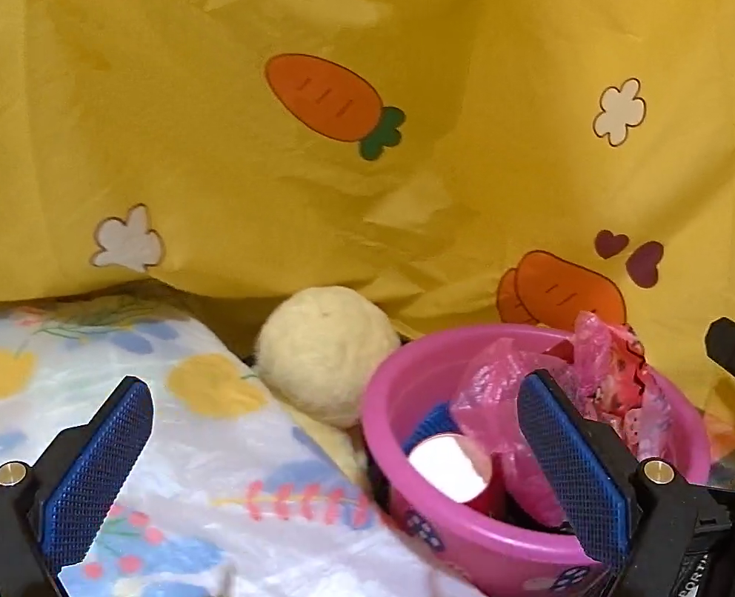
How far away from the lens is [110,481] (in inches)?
3.23

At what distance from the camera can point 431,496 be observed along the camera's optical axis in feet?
0.675

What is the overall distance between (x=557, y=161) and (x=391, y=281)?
264mm

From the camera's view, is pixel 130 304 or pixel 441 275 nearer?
pixel 130 304

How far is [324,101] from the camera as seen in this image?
43.6 centimetres

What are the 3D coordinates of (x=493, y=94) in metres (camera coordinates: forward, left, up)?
(0.468, -0.150, 0.231)

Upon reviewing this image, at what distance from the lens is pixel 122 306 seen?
0.393m

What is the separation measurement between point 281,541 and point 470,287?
1.257ft

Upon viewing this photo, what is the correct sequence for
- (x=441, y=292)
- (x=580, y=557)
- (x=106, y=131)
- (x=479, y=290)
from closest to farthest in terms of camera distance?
(x=580, y=557), (x=106, y=131), (x=479, y=290), (x=441, y=292)

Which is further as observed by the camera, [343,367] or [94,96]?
[343,367]

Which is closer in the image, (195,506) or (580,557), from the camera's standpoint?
(580,557)

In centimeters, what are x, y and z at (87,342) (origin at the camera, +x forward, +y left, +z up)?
(33.0, 23.5, -4.3)

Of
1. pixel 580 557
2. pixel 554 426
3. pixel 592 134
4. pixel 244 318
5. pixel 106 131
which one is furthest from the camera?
pixel 244 318

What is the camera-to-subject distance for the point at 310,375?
1.292 feet

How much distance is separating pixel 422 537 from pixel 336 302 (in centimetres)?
24.2

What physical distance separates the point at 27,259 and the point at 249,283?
0.725 ft

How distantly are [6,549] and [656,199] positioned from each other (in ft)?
1.563

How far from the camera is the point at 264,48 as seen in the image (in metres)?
0.382

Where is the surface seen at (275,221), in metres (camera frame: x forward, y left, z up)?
(0.461, 0.096, 0.081)

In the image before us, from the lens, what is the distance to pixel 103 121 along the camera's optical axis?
26.5 centimetres

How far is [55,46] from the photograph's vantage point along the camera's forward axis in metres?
0.205

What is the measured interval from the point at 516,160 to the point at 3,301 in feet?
1.802

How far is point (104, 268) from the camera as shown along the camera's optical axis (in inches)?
12.68
